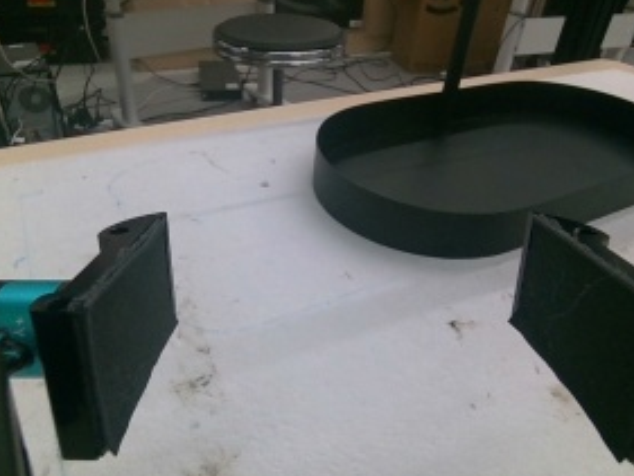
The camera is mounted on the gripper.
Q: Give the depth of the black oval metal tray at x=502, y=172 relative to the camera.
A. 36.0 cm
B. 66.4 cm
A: A.
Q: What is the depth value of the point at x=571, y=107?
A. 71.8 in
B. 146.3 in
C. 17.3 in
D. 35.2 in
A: C.
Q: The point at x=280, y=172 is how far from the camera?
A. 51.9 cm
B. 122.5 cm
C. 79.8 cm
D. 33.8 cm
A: D.
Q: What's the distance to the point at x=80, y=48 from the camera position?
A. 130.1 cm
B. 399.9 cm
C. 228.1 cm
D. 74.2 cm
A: C.
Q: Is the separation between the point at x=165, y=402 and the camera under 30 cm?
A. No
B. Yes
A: B.
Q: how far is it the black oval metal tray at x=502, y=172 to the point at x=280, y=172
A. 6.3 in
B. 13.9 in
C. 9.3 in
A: A.
